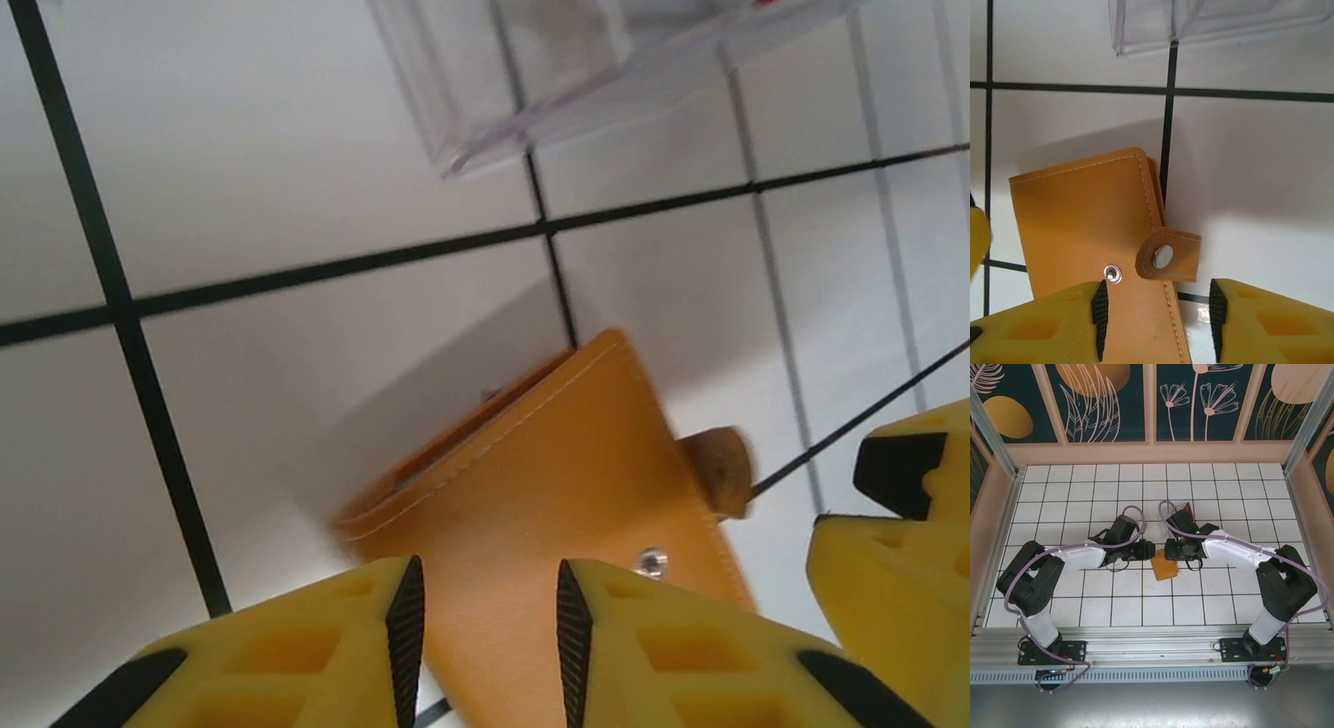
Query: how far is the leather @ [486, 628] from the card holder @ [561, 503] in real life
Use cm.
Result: 3.0 cm
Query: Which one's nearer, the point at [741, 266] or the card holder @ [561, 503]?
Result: The card holder @ [561, 503]
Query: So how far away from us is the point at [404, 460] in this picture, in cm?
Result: 13.3 cm
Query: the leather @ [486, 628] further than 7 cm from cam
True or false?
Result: True
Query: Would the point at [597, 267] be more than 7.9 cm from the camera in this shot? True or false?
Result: True
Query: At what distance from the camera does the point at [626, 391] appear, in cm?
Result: 13.7 cm
